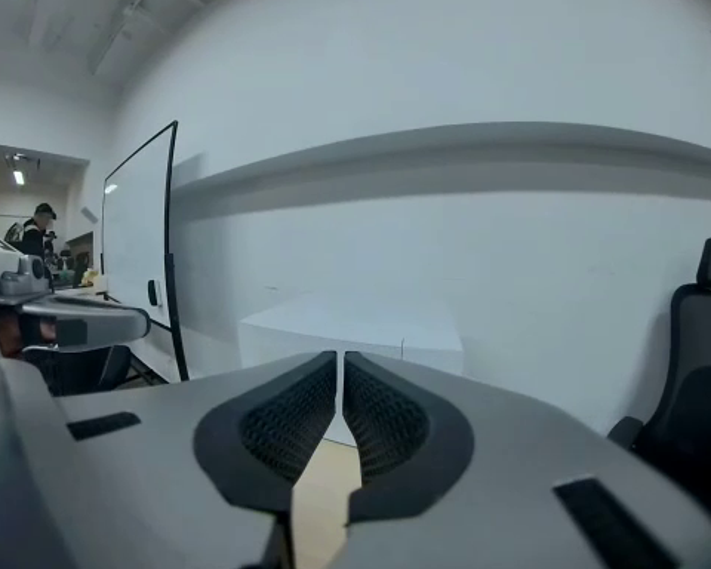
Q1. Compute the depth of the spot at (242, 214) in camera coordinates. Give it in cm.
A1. Its depth is about 94.0 centimetres.

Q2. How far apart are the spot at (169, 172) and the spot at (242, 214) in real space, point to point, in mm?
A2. Somewhere around 371 millimetres.

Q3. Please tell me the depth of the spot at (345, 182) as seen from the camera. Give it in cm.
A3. Close to 75.4 centimetres.

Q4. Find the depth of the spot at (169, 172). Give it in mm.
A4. Looks like 668 millimetres.

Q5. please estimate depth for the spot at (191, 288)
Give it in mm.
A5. Estimated at 1163 millimetres.

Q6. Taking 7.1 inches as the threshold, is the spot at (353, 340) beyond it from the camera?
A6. yes

